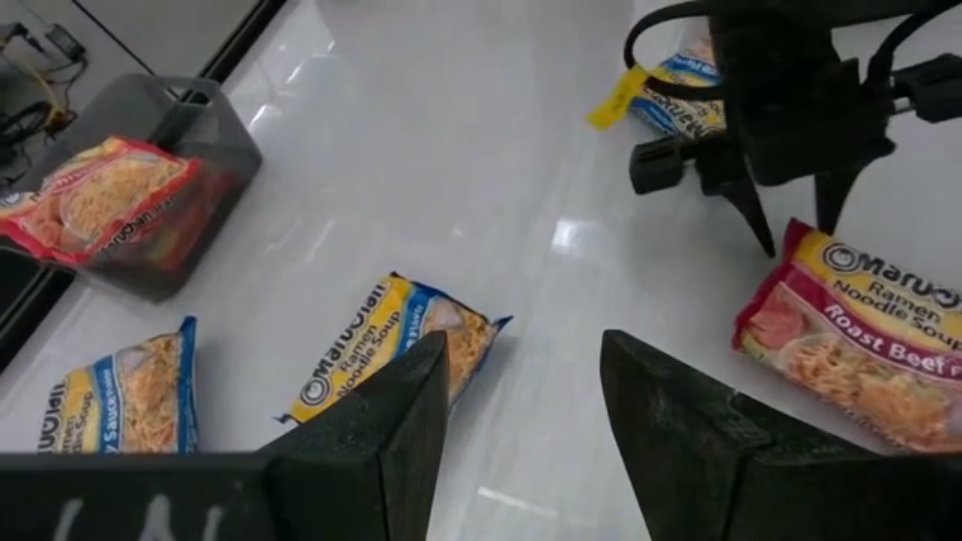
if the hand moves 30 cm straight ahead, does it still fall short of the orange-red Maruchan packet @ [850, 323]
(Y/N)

N

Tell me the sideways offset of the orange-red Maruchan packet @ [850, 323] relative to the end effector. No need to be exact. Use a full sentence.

For the fingers to line up with the orange-red Maruchan packet @ [850, 323], the hand should shift 20 cm to the right.

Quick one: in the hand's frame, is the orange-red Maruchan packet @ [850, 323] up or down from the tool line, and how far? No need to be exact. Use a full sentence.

The gripper's vertical error to the orange-red Maruchan packet @ [850, 323], expressed in its own frame, is 7 cm down.

